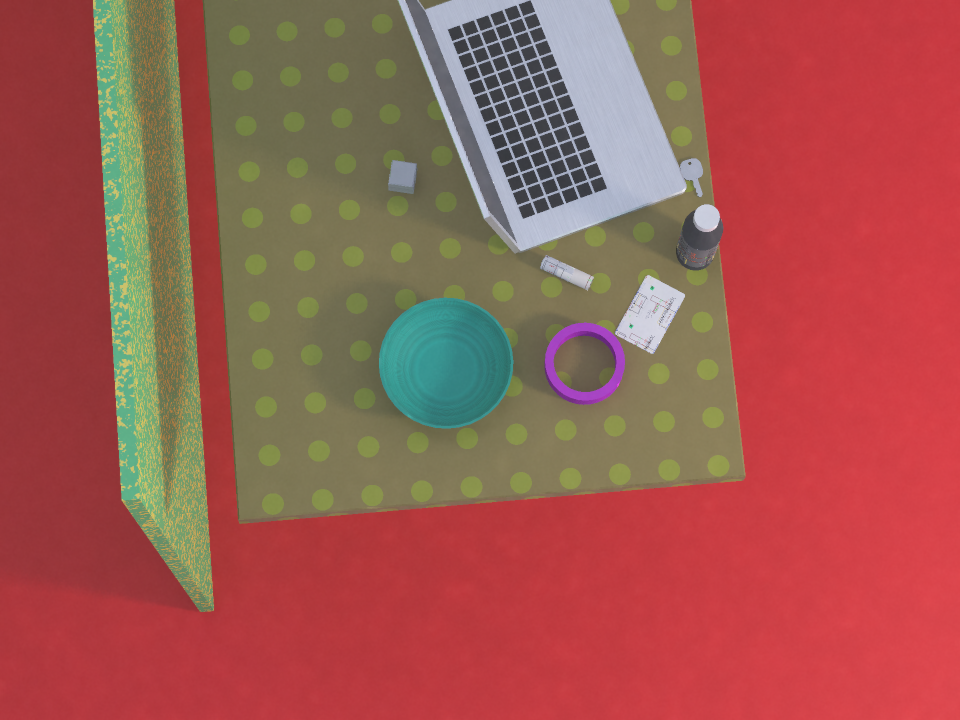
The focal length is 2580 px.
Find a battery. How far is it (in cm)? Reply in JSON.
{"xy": [566, 272], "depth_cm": 314.9}
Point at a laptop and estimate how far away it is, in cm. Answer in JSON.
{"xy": [545, 113], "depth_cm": 320.2}
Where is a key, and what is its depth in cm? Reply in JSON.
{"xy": [692, 173], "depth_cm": 319.5}
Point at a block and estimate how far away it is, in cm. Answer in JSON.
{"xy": [402, 177], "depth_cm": 316.1}
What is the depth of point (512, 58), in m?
3.217
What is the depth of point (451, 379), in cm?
313.1
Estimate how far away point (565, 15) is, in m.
3.232
